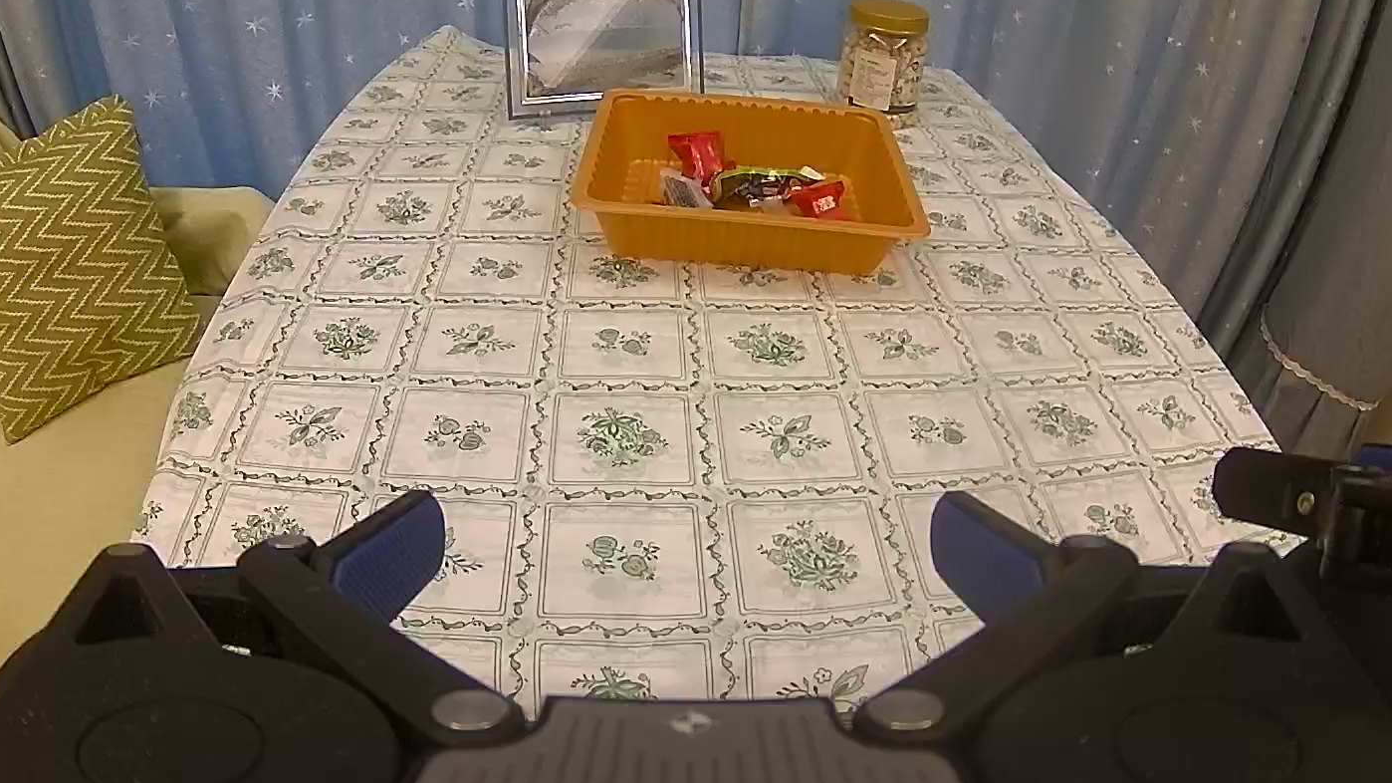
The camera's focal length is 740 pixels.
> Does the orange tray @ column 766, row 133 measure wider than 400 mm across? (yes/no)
No.
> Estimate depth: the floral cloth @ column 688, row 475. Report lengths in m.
0.423 m.
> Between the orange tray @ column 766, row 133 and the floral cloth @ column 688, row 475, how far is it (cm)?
38.5 cm.
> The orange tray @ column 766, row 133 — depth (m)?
0.692 m.
